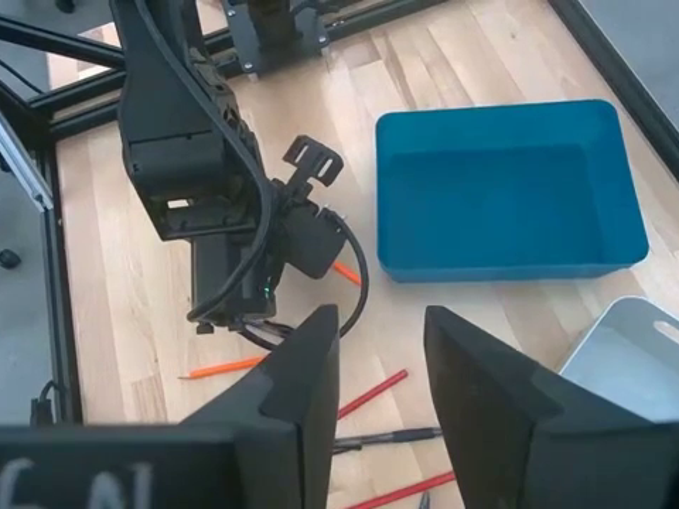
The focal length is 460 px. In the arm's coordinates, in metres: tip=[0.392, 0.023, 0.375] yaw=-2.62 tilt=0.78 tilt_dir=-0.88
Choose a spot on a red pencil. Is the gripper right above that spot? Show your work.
Red pencil: pixel (401, 375)
Spot straight below the gripper: (420, 425)
Offset right in the image ≈ -0.018 m
Offset up in the image ≈ 0.049 m
Image right, in the arm's axes = (cos(yaw), sin(yaw)) = (cos(-2.62), sin(-2.62)) = (-0.867, -0.498)
Image up, in the arm's axes = (-sin(yaw), cos(yaw)) = (0.498, -0.867)
Move = offset right × image right + offset up × image up = -0.018 × (-0.867, -0.498) + 0.049 × (0.498, -0.867) = (0.040, -0.034) m
Target = tip + move = (0.392, 0.023) + (0.040, -0.034) = (0.432, -0.011) m
Length of the move = √(0.040² + (-0.034)²) = 0.052 m
Lined up (within 0.02 m)? 0.052 ≥ 0.02, so no
